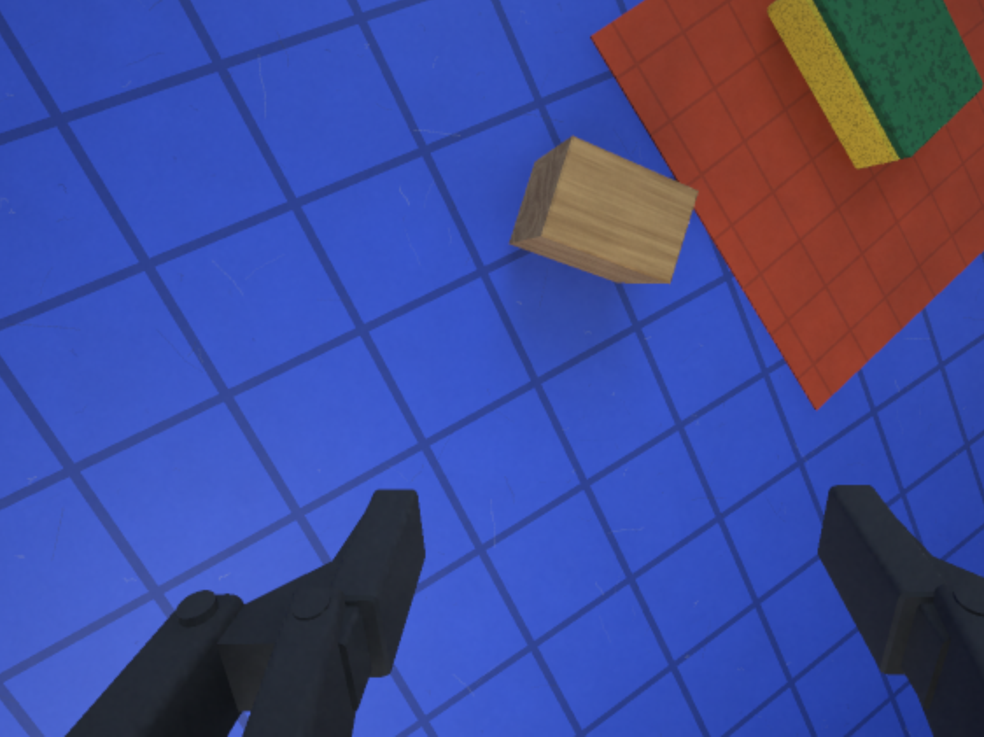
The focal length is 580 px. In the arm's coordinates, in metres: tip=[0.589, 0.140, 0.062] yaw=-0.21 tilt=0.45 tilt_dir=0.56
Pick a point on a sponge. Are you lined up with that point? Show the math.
Sponge: at (878, 44)
Going straight down, the gripper lands at: (471, 378)
Gap right in the picture ≈ 0.181 m
Gap up in the picture ≈ 0.146 m
Picture right, in the arm's axes = (cos(yaw), sin(yaw)) = (cos(-0.21), sin(-0.21)) = (0.978, -0.208)
Picture up, in the arm's axes = (-sin(yaw), cos(yaw)) = (0.208, 0.978)
Move = gap right × picture right + gap up × picture up = 0.181 × (0.978, -0.208) + 0.146 × (0.208, 0.978) = (0.207, 0.105) m
Target = tip + move = (0.589, 0.140) + (0.207, 0.105) = (0.796, 0.245) m
Length of the move = √(0.207² + 0.105²) = 0.232 m
Lined up (within 0.02 m)? 0.232 ≥ 0.02, so no
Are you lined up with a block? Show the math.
Block: at (604, 214)
Going straight down, the gripper lands at: (471, 378)
Gap right in the picture ≈ 0.040 m
Gap up in the picture ≈ 0.065 m
Picture right, in the arm's axes = (cos(yaw), sin(yaw)) = (cos(-0.21), sin(-0.21)) = (0.978, -0.208)
Picture up, in the arm's axes = (-sin(yaw), cos(yaw)) = (0.208, 0.978)
Move = gap right × picture right + gap up × picture up = 0.040 × (0.978, -0.208) + 0.065 × (0.208, 0.978) = (0.053, 0.055) m
Target = tip + move = (0.589, 0.140) + (0.053, 0.055) = (0.642, 0.195) m
Length of the move = √(0.053² + 0.055²) = 0.076 m
Lined up (within 0.02 m)? 0.076 ≥ 0.02, so no
